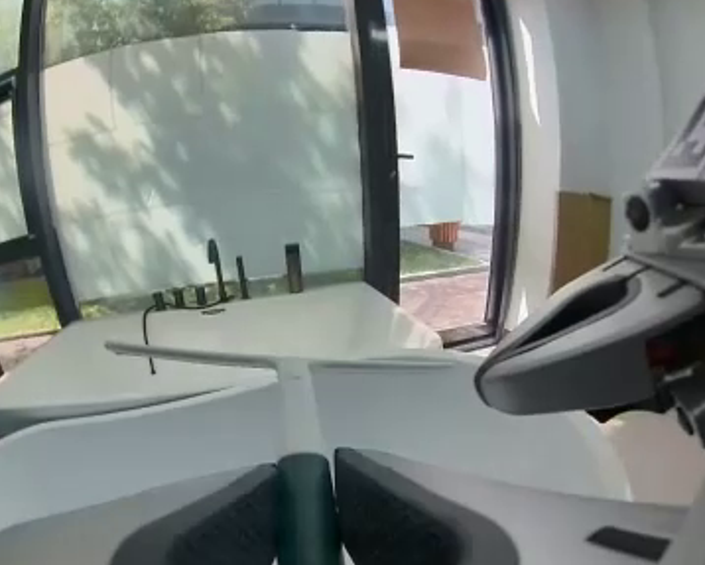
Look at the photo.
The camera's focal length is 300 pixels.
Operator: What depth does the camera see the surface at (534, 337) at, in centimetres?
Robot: The estimated depth of the surface at (534, 337) from the camera is 12 centimetres.
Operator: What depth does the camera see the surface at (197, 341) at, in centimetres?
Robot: The estimated depth of the surface at (197, 341) from the camera is 87 centimetres.
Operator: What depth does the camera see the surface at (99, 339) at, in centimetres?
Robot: The estimated depth of the surface at (99, 339) from the camera is 86 centimetres.
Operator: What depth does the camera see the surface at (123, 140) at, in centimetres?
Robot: The estimated depth of the surface at (123, 140) from the camera is 104 centimetres.
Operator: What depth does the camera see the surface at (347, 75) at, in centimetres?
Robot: The estimated depth of the surface at (347, 75) from the camera is 129 centimetres.
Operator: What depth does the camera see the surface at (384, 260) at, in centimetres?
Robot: The estimated depth of the surface at (384, 260) from the camera is 148 centimetres.
